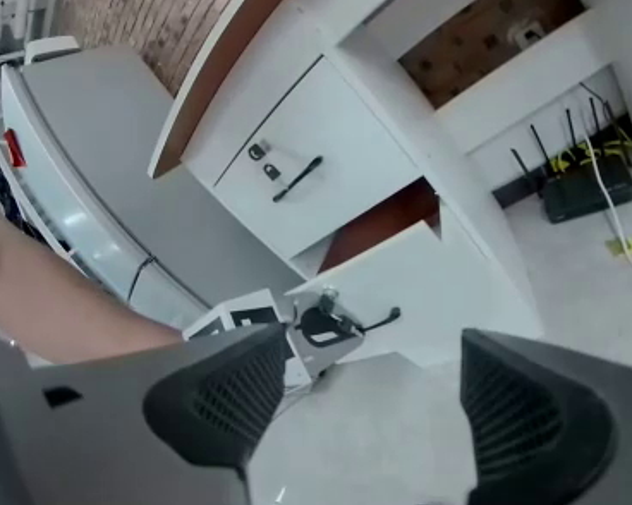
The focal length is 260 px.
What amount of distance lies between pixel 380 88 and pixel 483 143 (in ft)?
1.664

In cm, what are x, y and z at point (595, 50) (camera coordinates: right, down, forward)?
(62.7, -44.6, 25.7)

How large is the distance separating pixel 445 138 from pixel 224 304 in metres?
0.537

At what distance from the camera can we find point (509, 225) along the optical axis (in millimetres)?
644

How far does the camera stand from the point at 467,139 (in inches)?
21.78

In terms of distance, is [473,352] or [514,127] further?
[514,127]

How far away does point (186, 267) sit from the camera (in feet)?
2.497

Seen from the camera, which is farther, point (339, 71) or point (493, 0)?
point (493, 0)

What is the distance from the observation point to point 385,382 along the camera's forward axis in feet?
2.276

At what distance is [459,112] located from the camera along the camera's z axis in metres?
0.516

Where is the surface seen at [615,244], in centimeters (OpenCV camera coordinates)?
(64.3, 2.0, 33.9)

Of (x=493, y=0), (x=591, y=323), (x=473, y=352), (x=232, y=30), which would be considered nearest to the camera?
(x=473, y=352)

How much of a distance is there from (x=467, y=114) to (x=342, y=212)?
460 millimetres

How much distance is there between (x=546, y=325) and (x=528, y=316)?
95 millimetres

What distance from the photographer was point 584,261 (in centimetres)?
39.5

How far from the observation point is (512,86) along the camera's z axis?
16.38 inches

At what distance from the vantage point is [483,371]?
0.071 m

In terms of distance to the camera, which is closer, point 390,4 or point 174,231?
point 390,4

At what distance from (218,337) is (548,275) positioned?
68.2cm

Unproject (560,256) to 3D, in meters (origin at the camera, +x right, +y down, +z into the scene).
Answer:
(0.578, 0.038, 0.457)

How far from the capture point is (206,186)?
0.441 metres

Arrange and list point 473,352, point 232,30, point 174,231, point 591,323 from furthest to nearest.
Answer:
1. point 174,231
2. point 591,323
3. point 232,30
4. point 473,352

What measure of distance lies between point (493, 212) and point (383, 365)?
20.90 inches
